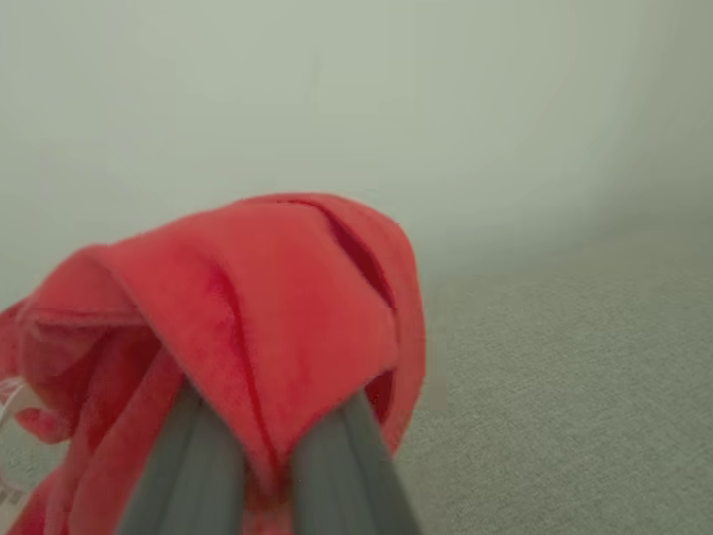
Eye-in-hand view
depth from camera for point (155, 212)
Answer in mm. Leave out the unit.
Answer:
534
Please report how much more distance separates the camera from point (242, 182) than from point (626, 428). Answer in mm. Leave out the unit.
Answer:
236
How far are point (116, 83) and point (155, 212) from each other in mm? Leave out the unit.
Answer:
135
